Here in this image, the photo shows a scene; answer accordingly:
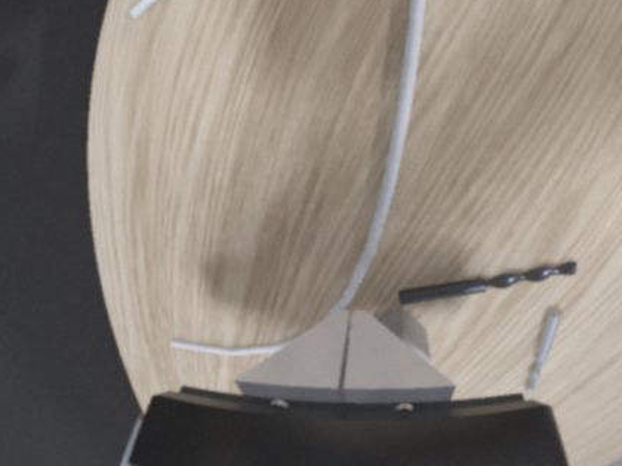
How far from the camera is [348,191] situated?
0.113 m

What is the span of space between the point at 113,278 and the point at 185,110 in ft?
0.379

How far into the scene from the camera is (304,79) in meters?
0.095

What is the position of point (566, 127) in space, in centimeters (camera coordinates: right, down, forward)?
(8.9, -4.1, 8.2)

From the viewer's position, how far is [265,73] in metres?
0.096

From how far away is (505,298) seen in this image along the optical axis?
12.6cm

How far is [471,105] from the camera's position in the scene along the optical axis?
0.291 feet

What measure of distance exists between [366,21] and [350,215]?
0.070m

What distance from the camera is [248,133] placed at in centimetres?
10.8

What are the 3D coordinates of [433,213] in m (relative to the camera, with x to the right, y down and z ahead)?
(0.045, -0.008, 0.112)

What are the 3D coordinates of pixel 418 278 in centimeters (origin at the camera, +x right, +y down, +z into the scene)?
(4.6, 2.0, 12.8)

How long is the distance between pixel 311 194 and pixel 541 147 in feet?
0.287

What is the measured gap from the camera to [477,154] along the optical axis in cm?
9.7

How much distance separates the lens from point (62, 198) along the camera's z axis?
1.448ft

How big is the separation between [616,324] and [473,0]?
0.201m

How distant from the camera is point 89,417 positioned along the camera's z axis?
63.2cm
